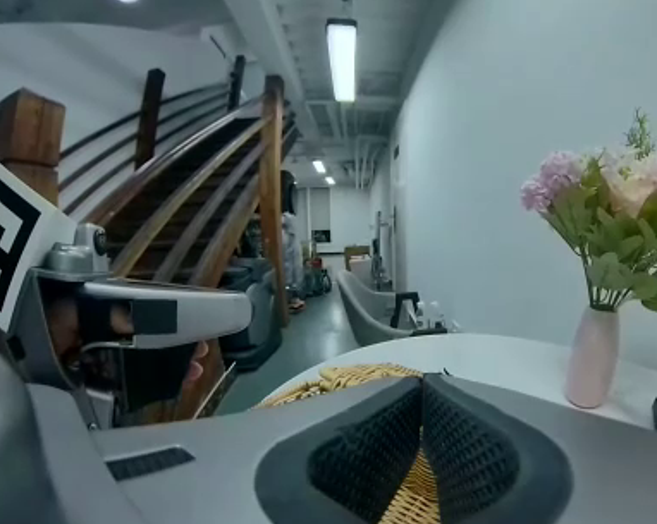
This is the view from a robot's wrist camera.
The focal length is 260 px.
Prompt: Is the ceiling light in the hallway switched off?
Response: No, it's on.

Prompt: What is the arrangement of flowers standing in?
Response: The flowers are standing in a pink vase.

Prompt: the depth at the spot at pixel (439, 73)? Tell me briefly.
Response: It's 1.33m away.

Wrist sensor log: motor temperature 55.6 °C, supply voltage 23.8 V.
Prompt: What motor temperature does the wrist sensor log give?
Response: 55.6 °C

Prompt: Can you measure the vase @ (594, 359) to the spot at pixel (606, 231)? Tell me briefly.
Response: They're about 0.15m apart.

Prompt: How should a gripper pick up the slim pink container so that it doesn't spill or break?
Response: Grip gently and keep it upright.

